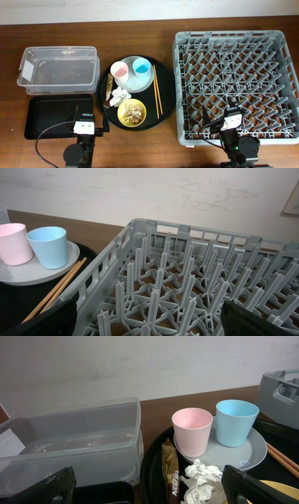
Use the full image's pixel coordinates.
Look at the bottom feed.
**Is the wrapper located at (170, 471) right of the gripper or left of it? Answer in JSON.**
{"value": "right"}

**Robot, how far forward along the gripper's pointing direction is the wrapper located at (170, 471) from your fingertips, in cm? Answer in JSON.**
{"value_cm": 12.6}

